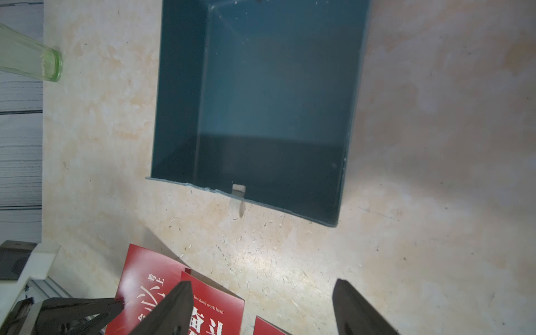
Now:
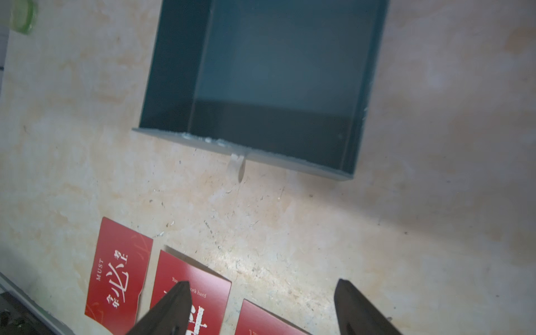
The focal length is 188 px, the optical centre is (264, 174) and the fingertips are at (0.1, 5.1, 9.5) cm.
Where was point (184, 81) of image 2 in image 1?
[187, 121]
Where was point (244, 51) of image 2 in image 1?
[239, 86]
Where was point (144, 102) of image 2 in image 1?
[154, 151]
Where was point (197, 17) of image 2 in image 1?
[193, 60]
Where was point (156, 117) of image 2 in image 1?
[167, 159]
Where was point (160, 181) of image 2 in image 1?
[176, 209]
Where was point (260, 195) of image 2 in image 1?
[263, 221]
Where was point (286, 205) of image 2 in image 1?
[287, 231]
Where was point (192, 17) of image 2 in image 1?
[188, 61]
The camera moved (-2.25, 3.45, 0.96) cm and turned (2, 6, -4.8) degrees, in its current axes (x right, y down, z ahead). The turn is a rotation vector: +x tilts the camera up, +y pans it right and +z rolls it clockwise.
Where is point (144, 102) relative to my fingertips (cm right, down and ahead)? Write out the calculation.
Match in image 1: (154, 151)
Lens distortion: small, but non-square pixels can throw off triangulation
Depth by eye ≈ 17.2 cm
Right of the camera ≈ -11.0 cm
Down from the camera ≈ -6.1 cm
From the fingertips = (right, down, depth) - fingertips = (-11.0, -6.1, 17.2) - (0.1, 5.1, 9.5) = (-11.1, -11.2, 7.7) cm
If I closed now, would that point be between the fingertips? no
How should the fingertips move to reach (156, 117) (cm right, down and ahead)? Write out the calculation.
Match in image 1: (167, 159)
Lens distortion: small
Without the rotation = (167, 159) rotated by (-2, -6, 4.8) degrees = (142, 155)
Shift in y = 155 - 117 = 38 px
Pixels from centre = 155 - 174 = -19 px
Depth = (focal length * move down - pixels from centre * move ahead) / shift = (188 * 3.45 - (-19) * 0.96) / 38 = (648.6 - (-18.24)) / 38 = 666.84 / 38 = 17.5 cm
Right of the camera ≈ -10.0 cm
Down from the camera ≈ -5.0 cm
From the fingertips = (right, down, depth) - fingertips = (-10.0, -5.0, 17.5) - (0.1, 5.1, 9.5) = (-10.1, -10.1, 8.0) cm
If I closed now, would that point be between the fingertips? no
